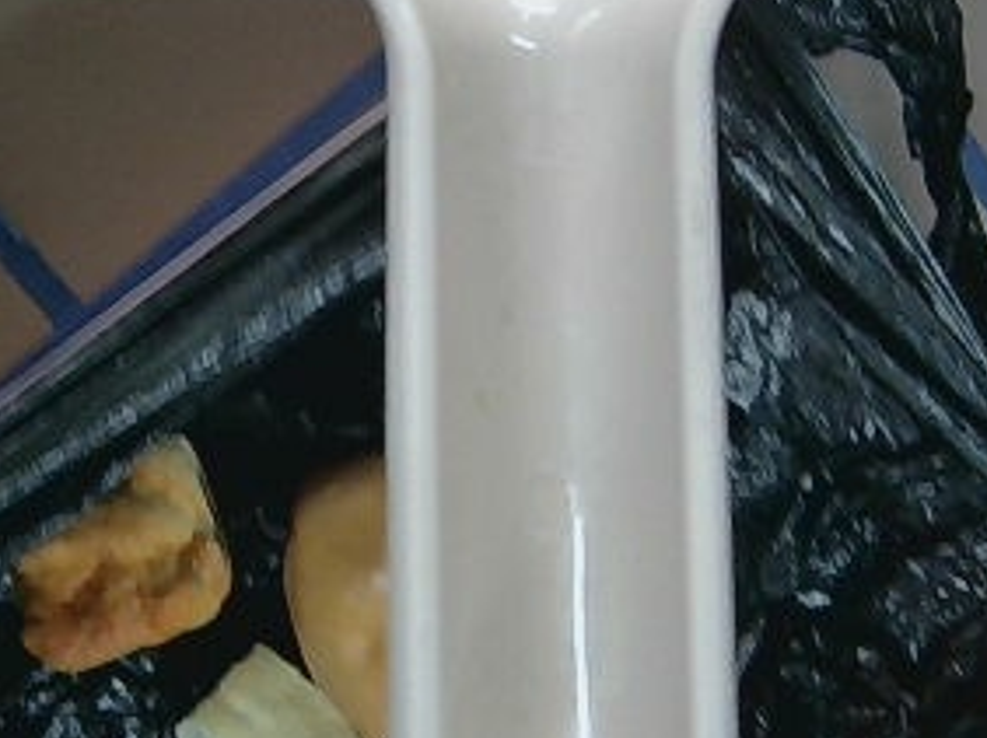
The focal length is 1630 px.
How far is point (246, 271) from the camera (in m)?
0.379
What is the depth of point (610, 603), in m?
0.150
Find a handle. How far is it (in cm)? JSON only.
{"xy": [551, 292], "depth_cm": 15.6}
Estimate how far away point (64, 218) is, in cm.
44.0
